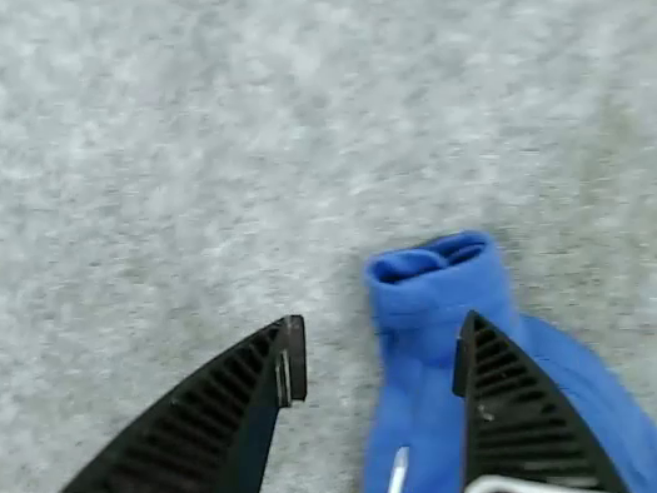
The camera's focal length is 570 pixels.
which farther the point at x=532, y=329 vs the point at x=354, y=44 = The point at x=532, y=329.
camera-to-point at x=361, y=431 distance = 20.4 centimeters.
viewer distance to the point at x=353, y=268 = 17.6 centimeters.
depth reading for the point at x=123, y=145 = 15.8 centimeters.
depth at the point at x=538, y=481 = 8.1 centimeters.
